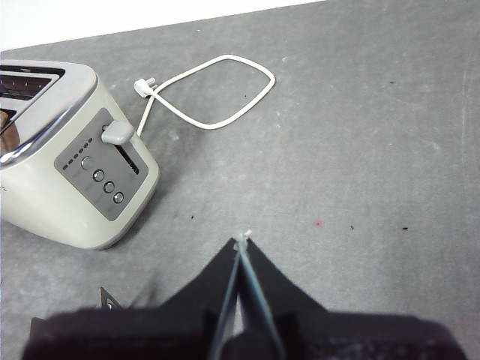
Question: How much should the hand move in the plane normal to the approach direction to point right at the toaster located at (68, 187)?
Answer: left: 18 cm, then down: 6 cm

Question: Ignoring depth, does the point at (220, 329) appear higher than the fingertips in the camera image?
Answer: no

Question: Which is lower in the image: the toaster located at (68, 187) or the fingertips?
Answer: the fingertips

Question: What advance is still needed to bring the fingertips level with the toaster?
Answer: 20 cm

